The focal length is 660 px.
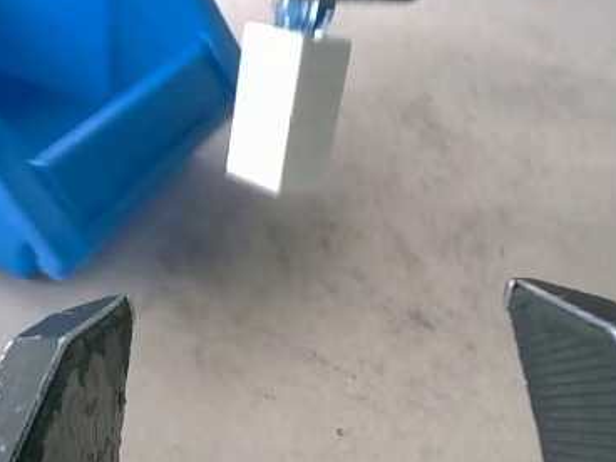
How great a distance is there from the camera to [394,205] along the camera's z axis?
261 mm

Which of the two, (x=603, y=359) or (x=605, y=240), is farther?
(x=605, y=240)

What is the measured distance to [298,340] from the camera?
0.20 m

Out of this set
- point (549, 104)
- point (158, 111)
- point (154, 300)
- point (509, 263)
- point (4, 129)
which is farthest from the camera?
point (549, 104)

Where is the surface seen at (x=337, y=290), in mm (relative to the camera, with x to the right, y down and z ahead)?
(9, 20, 220)

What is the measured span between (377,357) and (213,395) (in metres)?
0.05

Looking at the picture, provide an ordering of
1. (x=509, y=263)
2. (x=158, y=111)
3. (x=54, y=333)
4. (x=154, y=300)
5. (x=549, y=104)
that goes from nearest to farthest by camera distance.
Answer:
(x=54, y=333) < (x=158, y=111) < (x=154, y=300) < (x=509, y=263) < (x=549, y=104)

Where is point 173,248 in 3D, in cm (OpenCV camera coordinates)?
(-4.6, 0.6, 22.2)

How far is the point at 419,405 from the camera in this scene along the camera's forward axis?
0.19 metres

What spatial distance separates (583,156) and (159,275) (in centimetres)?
20.2

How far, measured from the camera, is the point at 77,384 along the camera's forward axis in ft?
0.24

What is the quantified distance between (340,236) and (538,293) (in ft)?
0.48

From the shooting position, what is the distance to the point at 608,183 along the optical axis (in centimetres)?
29.3

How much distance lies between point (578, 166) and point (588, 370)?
23.9 cm

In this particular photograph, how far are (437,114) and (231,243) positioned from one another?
0.14 meters

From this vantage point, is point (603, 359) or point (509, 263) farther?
point (509, 263)

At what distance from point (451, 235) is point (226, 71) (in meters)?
0.10

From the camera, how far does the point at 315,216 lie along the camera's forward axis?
24.8 cm

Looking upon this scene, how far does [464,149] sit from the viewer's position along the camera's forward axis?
29.8cm

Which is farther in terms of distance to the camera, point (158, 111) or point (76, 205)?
point (158, 111)

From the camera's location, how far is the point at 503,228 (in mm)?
260

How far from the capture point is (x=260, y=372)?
0.620ft

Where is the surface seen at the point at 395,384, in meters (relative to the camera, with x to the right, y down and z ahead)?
(0.026, 0.045, 0.194)
